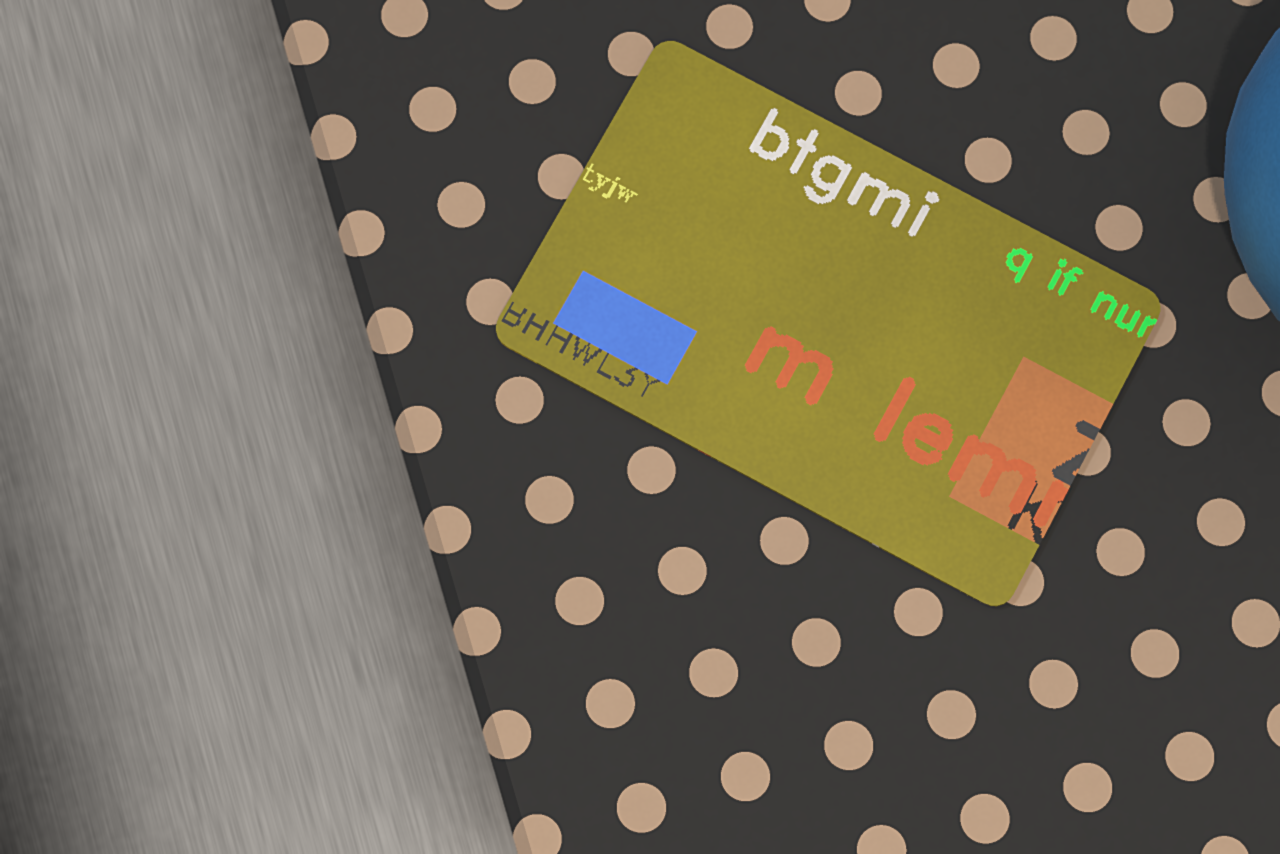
| farther one between the card at pixel (830, 322) and the spot at (193, 272) | the spot at (193, 272) |
| front-most of the spot at (766, 437), the spot at (378, 654) | the spot at (766, 437) |
| distance from camera to the spot at (719, 622) | 42.3 centimeters |
| the spot at (545, 339) range from camera | 43.1 centimeters |
| the spot at (1124, 119) distance from lens | 44.1 centimeters |
